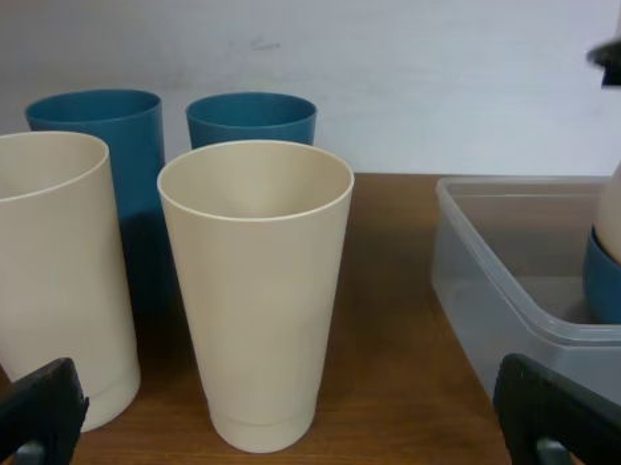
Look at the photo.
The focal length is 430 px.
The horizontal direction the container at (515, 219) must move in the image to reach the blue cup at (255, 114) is left.
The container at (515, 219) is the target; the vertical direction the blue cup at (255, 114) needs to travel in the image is down.
